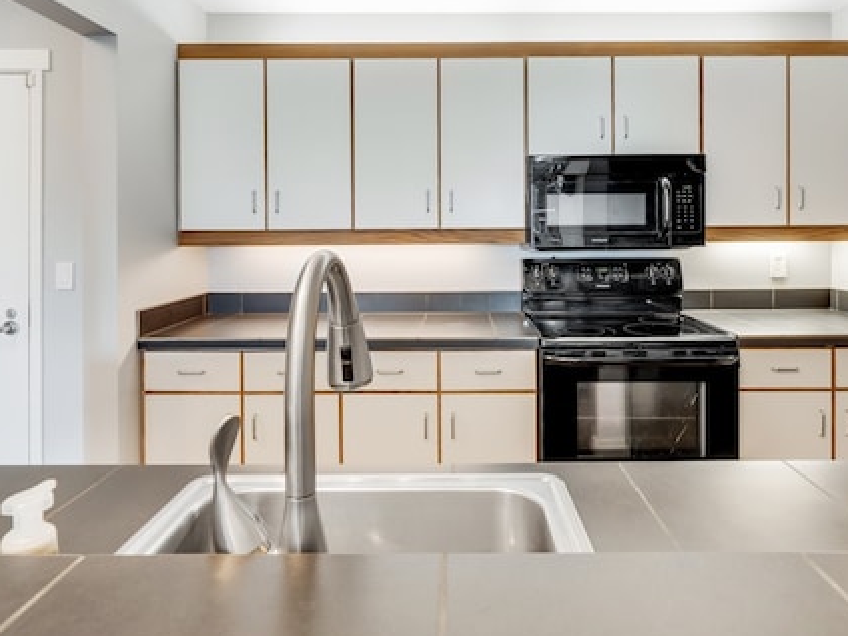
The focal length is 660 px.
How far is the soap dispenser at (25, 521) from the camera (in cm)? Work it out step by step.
Endpoints: (45, 479), (44, 554)
Physical span ≈ 7.5 cm
Span in pixels = √((45 - 44)² + (554 - 479)²) = 75 px
Distance = focal length · physical span / span in pixels = 660 · 7.5 / 75 = 66.0 cm
